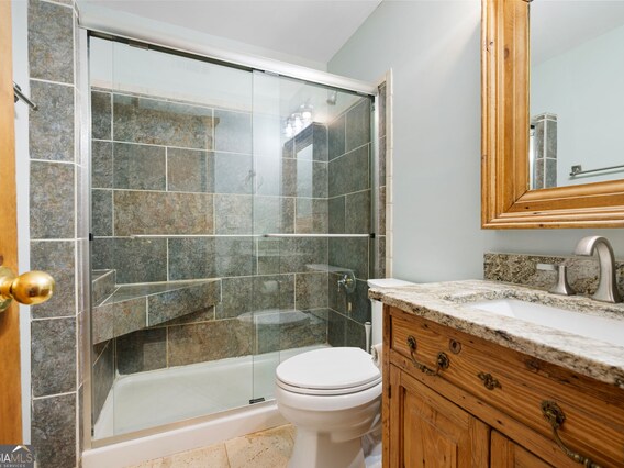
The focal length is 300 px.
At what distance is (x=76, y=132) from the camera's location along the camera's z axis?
4.06 feet

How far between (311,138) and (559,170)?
144 centimetres

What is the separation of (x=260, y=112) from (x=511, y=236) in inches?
59.7

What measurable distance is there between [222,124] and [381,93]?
1.06 meters

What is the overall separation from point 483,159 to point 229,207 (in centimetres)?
150

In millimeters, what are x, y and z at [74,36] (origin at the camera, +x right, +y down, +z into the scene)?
(-969, -805, 1214)

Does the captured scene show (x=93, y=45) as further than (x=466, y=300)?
Yes

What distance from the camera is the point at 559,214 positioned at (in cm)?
90

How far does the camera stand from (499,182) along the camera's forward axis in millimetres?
1077

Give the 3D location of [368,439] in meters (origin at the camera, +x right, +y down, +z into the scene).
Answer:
(0.27, 0.99, 1.42)

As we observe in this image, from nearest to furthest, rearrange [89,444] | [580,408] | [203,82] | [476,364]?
[580,408]
[476,364]
[89,444]
[203,82]

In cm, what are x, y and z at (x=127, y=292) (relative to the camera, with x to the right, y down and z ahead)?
(-107, 34, 172)

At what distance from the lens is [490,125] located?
1.09 metres

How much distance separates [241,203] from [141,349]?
112 centimetres

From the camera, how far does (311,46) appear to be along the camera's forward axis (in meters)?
2.26

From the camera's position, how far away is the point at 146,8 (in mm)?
1856

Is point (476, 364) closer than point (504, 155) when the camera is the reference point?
Yes

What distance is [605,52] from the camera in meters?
0.86

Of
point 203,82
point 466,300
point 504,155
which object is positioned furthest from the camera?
point 203,82

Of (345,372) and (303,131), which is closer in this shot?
(345,372)

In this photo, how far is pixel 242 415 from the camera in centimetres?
156

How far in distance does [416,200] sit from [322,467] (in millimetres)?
1265

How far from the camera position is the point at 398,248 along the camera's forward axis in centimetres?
170
